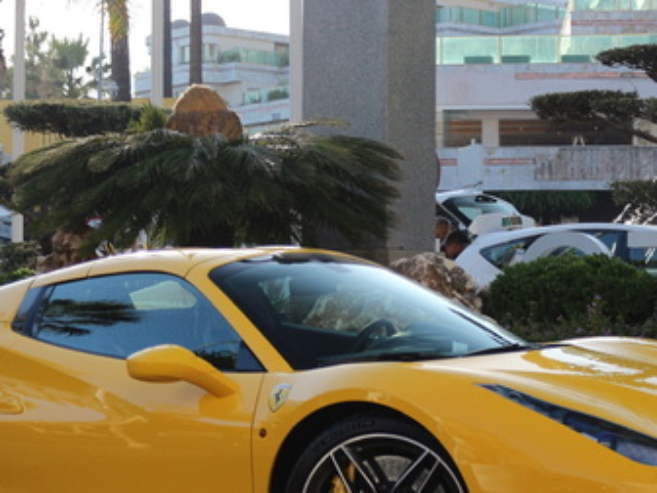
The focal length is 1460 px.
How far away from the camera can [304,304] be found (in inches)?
221

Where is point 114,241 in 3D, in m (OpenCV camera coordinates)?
(-1.48, -0.03, 10.09)

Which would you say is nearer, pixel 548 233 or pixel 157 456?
pixel 157 456

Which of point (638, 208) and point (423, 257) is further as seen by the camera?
point (638, 208)

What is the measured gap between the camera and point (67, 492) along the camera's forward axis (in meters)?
5.53

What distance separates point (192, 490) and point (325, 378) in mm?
654

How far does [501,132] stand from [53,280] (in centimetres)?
4946

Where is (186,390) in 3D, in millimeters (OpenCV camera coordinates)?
(-517, 524, 5325)

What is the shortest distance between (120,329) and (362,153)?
526cm

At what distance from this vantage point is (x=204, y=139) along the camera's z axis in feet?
33.9

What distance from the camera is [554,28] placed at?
208 feet

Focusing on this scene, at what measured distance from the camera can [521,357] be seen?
5379mm

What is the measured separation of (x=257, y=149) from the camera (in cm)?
1012

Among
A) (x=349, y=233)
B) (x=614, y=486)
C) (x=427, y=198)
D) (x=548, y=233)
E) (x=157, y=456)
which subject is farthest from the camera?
(x=548, y=233)

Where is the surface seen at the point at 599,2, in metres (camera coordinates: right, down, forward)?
(9.85, -8.86, 53.64)

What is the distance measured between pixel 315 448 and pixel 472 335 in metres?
1.04

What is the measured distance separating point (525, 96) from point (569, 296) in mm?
41586

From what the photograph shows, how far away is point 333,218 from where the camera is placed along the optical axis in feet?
33.7

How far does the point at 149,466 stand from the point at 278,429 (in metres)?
0.58

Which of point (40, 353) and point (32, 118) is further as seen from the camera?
point (32, 118)

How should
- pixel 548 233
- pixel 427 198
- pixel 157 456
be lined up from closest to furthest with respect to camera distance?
1. pixel 157 456
2. pixel 427 198
3. pixel 548 233

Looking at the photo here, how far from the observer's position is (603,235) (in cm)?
1605

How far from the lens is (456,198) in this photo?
32744mm
